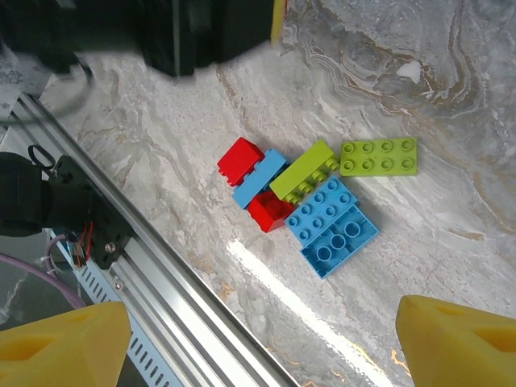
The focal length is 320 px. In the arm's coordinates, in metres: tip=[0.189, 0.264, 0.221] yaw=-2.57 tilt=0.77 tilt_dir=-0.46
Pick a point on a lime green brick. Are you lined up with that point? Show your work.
Lime green brick: pixel (393, 156)
Where the gripper would land if it went straight down: (368, 274)
Offset right in the image ~ 0.031 m
Offset up in the image ~ 0.099 m
Image right, in the arm's axes = (cos(yaw), sin(yaw)) = (cos(-2.57), sin(-2.57)) = (-0.841, -0.541)
Image up, in the arm's axes = (-sin(yaw), cos(yaw)) = (0.541, -0.841)
Move = offset right * image right + offset up * image up = 0.031 * (-0.841, -0.541) + 0.099 * (0.541, -0.841) = (0.027, -0.100) m
New position = tip + move = (0.189, 0.264) + (0.027, -0.100) = (0.216, 0.164) m
Length of the move = sqrt(0.027**2 + (-0.100)**2) = 0.104 m
Lined up (within 0.02 m)? 0.104 >= 0.02, so no
